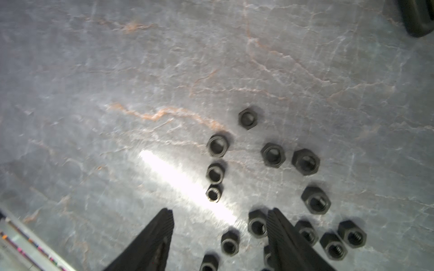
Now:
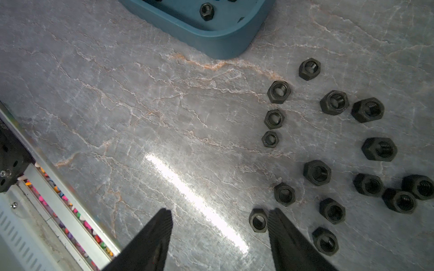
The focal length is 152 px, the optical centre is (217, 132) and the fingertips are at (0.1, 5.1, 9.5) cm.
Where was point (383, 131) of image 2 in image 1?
[322, 179]
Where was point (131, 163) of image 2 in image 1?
[91, 217]
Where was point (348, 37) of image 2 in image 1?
[289, 77]
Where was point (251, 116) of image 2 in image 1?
[195, 168]
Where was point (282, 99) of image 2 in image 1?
[221, 154]
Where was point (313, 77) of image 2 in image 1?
[252, 126]
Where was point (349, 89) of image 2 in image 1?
[289, 136]
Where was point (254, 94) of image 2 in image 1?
[196, 145]
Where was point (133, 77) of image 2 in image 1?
[76, 131]
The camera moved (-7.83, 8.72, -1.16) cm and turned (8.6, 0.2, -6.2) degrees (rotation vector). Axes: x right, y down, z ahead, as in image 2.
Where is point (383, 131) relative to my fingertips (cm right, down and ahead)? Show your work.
Same point in image 1: (322, 179)
Lens distortion: small
Corrected for the turn = (322, 179) rotated by (-8.6, -0.2, 6.2) degrees = (321, 217)
Parallax in y = 217 - 131 = 86 px
Pixels from centre = 217 - 132 = 85 px
Depth = (focal length * move down - pixels from centre * move ahead) / parallax = (152 * 8.72 - 85 * (-1.16)) / 86 = (1325.44 - (-98.6)) / 86 = 1424.04 / 86 = 16.6 cm
Right of the camera = (x - centre x) * depth / focal length = (383 - 217) * 16.6 / 152 = 18.1 cm
Down from the camera = (y - centre y) * depth / focal length = (131 - 132) * 16.6 / 152 = -0.1 cm
Offset = (right, down, depth) - fingertips = (18.1, -0.1, 16.6) - (0.1, 5.1, 9.5) = (18.0, -5.2, 7.1) cm
Between the fingers? no
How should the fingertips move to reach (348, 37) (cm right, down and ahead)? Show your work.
Same point in image 1: (289, 77)
Lens distortion: small
Corrected for the turn = (289, 77) rotated by (-8.6, -0.2, 6.2) degrees = (290, 109)
Parallax in y = 109 - 37 = 72 px
Pixels from centre = 109 - 132 = -23 px
Depth = (focal length * move down - pixels from centre * move ahead) / parallax = (152 * 8.72 - (-23) * (-1.16)) / 72 = (1325.44 - 26.68) / 72 = 1298.76 / 72 = 18.0 cm
Right of the camera: about 15.6 cm
Down from the camera: about -10.5 cm
Offset = (right, down, depth) - fingertips = (15.6, -10.5, 18.0) - (0.1, 5.1, 9.5) = (15.5, -15.6, 8.5) cm
Between the fingers? no
